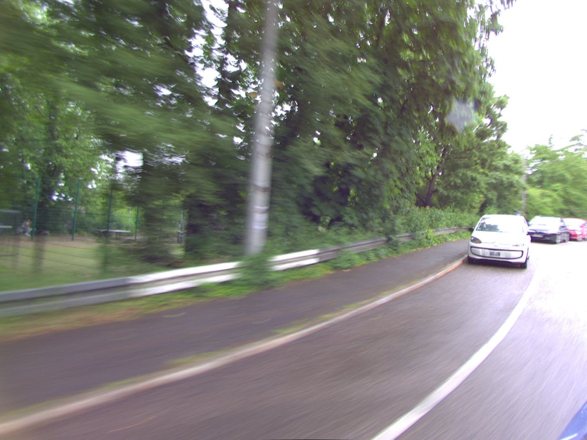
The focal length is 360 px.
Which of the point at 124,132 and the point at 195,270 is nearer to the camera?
the point at 124,132

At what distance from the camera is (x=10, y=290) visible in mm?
5098

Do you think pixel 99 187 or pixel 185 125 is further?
pixel 99 187

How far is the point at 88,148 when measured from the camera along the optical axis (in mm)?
6360

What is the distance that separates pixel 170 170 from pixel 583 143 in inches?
1718

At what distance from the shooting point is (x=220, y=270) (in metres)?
6.43

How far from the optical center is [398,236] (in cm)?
1191

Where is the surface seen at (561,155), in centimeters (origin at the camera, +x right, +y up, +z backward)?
(2770, 641, -3635)

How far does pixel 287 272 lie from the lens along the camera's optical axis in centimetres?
750

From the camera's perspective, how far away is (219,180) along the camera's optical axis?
316 inches

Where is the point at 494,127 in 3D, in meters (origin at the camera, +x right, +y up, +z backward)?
(11.89, 5.28, -20.91)

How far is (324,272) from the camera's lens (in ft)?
27.0

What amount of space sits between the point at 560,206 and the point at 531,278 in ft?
97.4

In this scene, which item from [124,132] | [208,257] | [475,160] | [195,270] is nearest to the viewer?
[124,132]

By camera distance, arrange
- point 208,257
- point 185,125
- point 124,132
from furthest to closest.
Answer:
point 208,257 > point 185,125 > point 124,132

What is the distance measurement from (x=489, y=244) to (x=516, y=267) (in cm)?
128

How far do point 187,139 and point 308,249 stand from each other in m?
3.77

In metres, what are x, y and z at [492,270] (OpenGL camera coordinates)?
(5.43, -1.32, -9.71)

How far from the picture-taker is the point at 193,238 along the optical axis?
794 centimetres

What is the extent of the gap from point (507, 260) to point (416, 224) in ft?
12.1

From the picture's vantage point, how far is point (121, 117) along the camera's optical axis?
552 centimetres

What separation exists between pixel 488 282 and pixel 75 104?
8.44 meters

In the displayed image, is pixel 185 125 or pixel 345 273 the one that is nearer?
pixel 185 125
